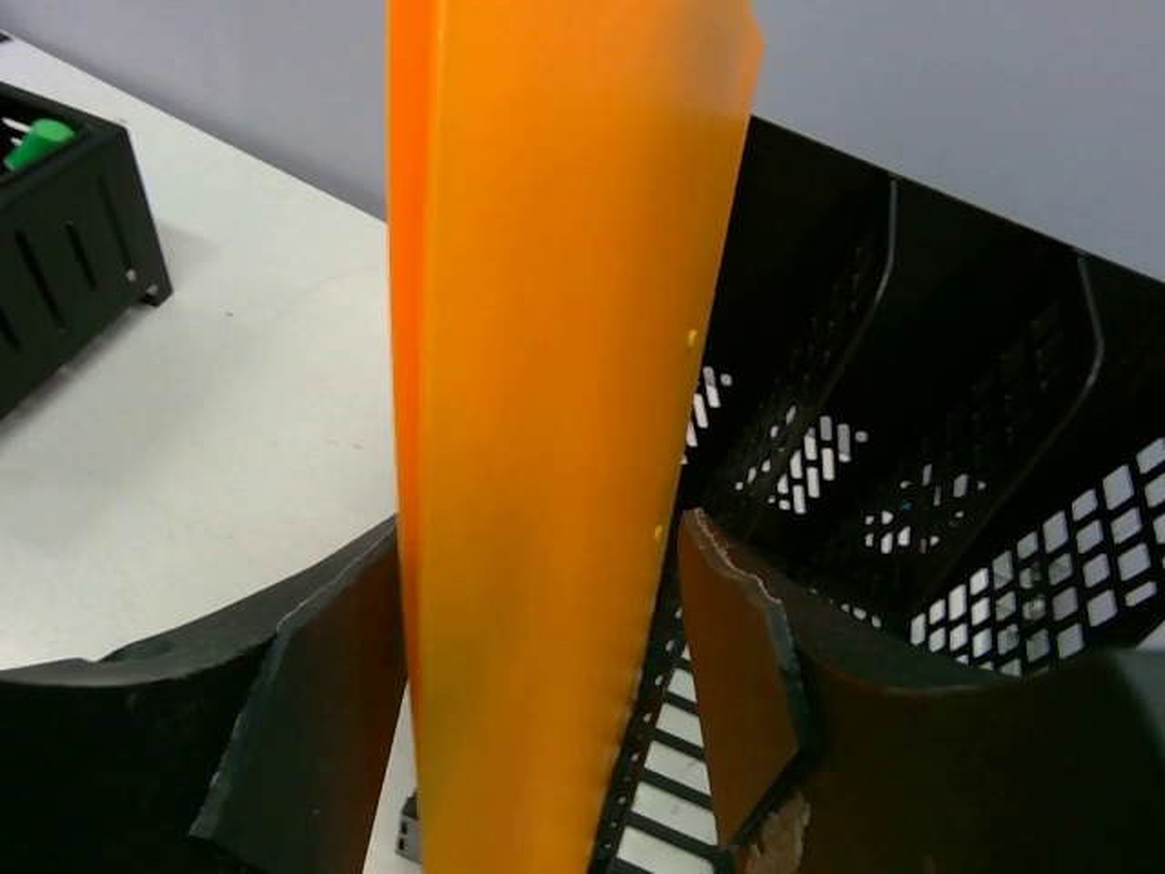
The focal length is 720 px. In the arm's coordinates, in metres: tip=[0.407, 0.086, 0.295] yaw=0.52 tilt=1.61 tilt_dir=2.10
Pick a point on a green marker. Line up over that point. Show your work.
Green marker: at (46, 135)
Spot straight below the gripper: (443, 840)
Offset right in the picture ≈ -0.285 m
Offset up in the picture ≈ 0.321 m
Picture right, in the arm's axes = (cos(yaw), sin(yaw)) = (cos(0.52), sin(0.52)) = (0.868, 0.497)
Picture up, in the arm's axes = (-sin(yaw), cos(yaw)) = (-0.497, 0.868)
Move = offset right * picture right + offset up * picture up = -0.285 * (0.868, 0.497) + 0.321 * (-0.497, 0.868) = (-0.407, 0.137) m
New position = tip + move = (0.407, 0.086) + (-0.407, 0.137) = (0.000, 0.223) m
Length of the move = sqrt((-0.407)^2 + 0.137^2) = 0.429 m
Already lined up (within 0.02 m)? 0.429 >= 0.02, so no
